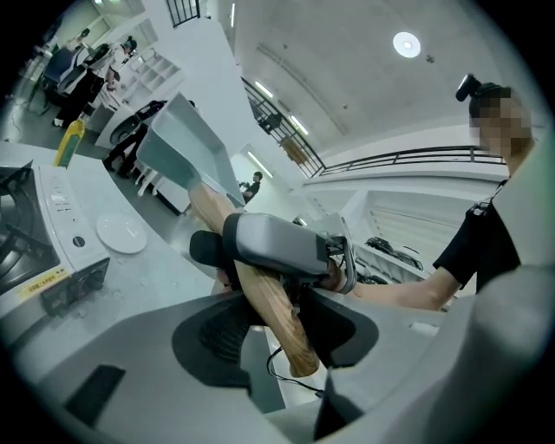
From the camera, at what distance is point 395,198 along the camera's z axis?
4.684ft

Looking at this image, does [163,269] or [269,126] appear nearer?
[163,269]

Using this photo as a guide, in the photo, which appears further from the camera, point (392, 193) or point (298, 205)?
point (298, 205)

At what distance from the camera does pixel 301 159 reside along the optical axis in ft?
13.06

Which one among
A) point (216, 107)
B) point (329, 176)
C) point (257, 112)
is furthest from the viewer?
point (257, 112)

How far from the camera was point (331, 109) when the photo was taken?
4.07 meters

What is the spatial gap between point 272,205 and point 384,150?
4.23 meters

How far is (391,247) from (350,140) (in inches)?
195.99

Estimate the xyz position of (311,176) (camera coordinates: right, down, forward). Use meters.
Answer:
(1.184, -1.612, 4.208)

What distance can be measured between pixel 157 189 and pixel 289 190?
13.982 feet

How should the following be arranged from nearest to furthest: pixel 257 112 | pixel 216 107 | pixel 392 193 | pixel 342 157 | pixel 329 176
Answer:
pixel 392 193 → pixel 216 107 → pixel 329 176 → pixel 257 112 → pixel 342 157

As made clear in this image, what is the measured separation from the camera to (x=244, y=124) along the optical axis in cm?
193.8

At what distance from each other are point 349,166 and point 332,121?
3.20 meters

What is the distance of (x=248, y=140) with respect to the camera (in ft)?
6.73

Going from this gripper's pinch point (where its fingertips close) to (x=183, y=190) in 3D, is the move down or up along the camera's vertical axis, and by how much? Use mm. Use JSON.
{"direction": "up", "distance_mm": 628}

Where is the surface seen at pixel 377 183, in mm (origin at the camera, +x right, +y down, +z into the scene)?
(1482, -599, 1607)

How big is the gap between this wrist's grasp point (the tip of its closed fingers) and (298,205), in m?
5.43

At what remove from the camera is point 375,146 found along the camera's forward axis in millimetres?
3090

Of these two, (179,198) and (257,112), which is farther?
(257,112)

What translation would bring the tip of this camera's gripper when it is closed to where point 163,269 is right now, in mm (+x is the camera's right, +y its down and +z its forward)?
(-339, 79, 194)

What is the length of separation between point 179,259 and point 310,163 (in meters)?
4.61

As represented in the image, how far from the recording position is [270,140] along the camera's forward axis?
342.4 cm

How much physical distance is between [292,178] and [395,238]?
3235 mm

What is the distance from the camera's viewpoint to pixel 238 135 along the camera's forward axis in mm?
1967

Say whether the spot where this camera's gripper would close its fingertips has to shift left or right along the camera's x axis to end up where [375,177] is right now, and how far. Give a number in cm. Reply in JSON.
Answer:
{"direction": "right", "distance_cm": 152.4}

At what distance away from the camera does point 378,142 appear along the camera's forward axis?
2.90 m

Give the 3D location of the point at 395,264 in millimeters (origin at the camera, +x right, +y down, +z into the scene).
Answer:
(1149, 389, 992)
